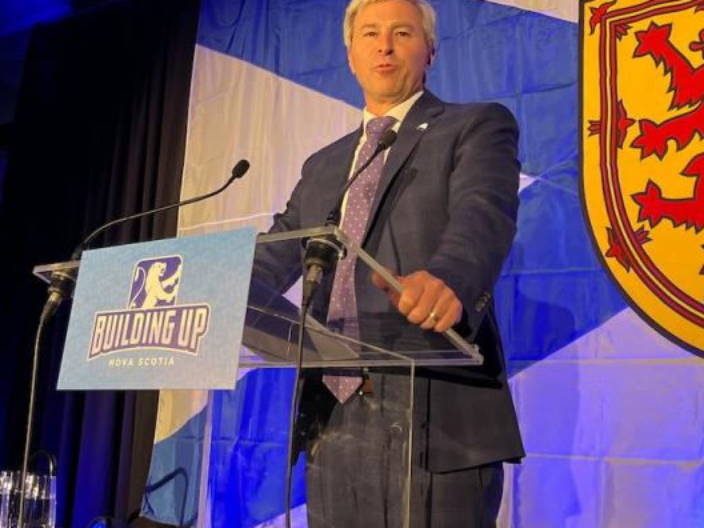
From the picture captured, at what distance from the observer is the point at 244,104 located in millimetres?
4240

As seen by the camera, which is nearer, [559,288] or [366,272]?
[366,272]

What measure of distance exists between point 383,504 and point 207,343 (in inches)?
22.8

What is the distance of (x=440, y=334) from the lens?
1571 mm

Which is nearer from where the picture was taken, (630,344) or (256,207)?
(630,344)

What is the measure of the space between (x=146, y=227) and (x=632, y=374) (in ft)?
8.50

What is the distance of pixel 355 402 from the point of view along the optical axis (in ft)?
6.30

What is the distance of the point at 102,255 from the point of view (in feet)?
5.65

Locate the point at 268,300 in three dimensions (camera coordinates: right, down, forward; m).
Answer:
(-0.14, 0.06, 1.65)

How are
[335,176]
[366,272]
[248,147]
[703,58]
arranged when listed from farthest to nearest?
[248,147]
[703,58]
[335,176]
[366,272]

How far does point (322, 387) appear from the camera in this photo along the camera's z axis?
2.02m

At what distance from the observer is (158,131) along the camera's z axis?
489 centimetres

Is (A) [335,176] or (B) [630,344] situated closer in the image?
(A) [335,176]

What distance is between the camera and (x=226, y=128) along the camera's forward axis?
430 centimetres

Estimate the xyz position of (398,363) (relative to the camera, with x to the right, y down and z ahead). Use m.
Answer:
(0.08, 0.18, 1.77)

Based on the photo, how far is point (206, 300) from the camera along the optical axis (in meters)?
1.48

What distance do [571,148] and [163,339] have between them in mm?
1965

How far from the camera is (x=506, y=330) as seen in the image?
322 centimetres

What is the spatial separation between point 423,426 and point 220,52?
2958 mm

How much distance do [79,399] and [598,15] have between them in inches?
122

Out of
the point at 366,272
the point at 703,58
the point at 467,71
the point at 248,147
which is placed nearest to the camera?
the point at 366,272

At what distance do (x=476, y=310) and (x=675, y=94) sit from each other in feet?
5.10

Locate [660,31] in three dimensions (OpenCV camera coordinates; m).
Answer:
(0.94, -0.71, 3.02)
